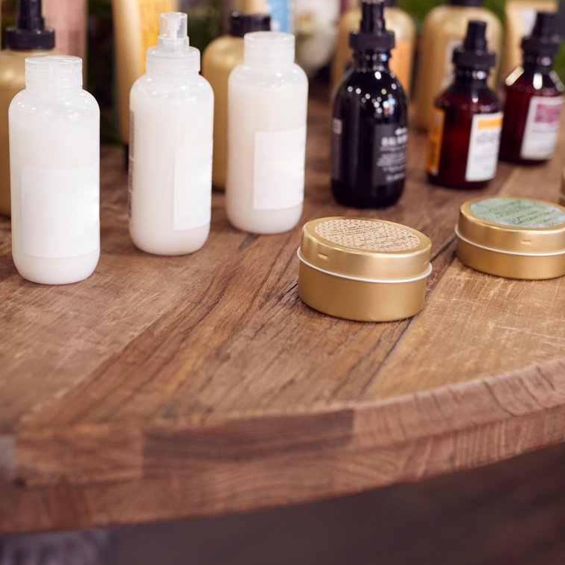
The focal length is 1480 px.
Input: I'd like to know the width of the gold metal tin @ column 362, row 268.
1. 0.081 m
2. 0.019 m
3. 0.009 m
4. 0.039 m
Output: 1.
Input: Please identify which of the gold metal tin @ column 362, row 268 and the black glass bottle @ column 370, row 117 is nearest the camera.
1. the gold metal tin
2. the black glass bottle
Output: 1.
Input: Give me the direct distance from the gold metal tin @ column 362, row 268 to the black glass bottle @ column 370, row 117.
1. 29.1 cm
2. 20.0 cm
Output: 2.
